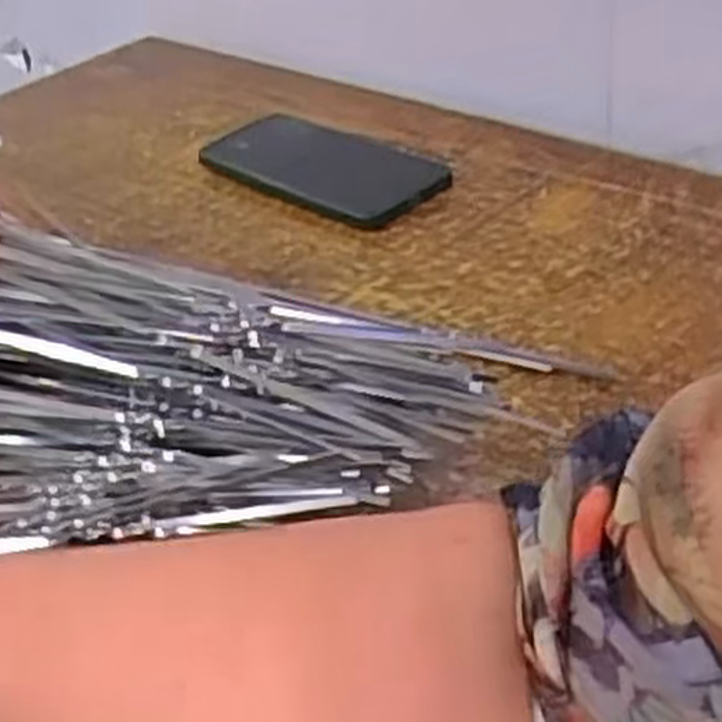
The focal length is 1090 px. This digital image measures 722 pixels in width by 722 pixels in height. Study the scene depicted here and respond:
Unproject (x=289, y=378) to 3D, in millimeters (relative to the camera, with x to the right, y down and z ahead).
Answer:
(-27, 7, 420)

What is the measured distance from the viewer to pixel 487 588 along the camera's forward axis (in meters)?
0.303

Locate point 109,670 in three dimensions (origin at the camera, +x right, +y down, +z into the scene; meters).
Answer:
(-0.065, 0.080, 0.283)

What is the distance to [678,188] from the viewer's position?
63.4cm

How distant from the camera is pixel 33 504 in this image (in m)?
0.395

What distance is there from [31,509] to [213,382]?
3.18 inches

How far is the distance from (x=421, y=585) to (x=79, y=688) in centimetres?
9.3

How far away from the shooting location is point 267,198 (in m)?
0.689

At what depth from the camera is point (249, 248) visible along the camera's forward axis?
639mm

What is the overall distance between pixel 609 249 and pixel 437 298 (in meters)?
0.098

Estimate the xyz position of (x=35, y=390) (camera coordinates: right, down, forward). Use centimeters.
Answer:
(-12.4, 1.1, 41.2)

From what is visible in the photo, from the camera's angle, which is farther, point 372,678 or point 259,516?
point 259,516

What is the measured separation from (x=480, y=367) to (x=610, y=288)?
91 mm

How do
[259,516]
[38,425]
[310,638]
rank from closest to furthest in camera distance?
[310,638]
[259,516]
[38,425]

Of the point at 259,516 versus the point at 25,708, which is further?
the point at 259,516

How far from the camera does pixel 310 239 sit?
0.641 m

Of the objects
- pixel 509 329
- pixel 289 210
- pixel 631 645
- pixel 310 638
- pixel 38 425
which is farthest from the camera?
pixel 289 210

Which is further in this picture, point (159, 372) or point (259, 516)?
point (159, 372)

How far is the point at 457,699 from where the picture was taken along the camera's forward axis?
291 mm

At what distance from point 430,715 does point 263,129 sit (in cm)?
53.6

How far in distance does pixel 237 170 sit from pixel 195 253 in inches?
3.37

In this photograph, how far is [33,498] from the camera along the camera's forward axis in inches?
15.58

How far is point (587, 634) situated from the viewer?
291 millimetres
